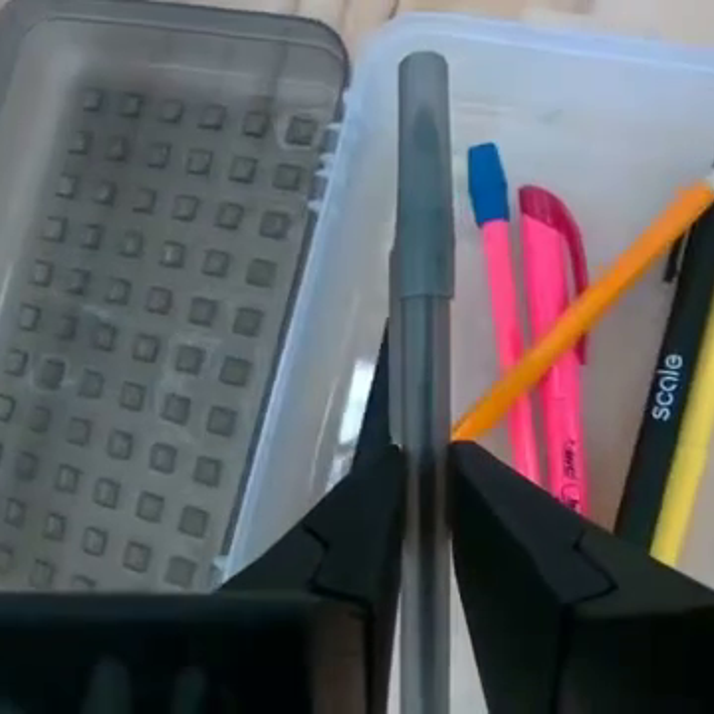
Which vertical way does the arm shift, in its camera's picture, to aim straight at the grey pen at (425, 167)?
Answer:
Go up to aim at the grey pen at (425, 167).
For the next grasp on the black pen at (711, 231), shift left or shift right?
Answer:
It's right for the black pen at (711, 231).
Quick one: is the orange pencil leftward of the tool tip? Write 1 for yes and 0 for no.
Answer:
0
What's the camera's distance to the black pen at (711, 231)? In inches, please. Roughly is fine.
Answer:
Close to 7 inches.
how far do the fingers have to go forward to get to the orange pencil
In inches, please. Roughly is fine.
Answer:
The orange pencil is 3 inches ahead.
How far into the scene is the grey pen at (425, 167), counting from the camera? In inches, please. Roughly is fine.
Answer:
I'd say 4 inches.
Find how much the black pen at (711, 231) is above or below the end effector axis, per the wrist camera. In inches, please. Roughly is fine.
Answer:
Moving 1 inch up aligns it.
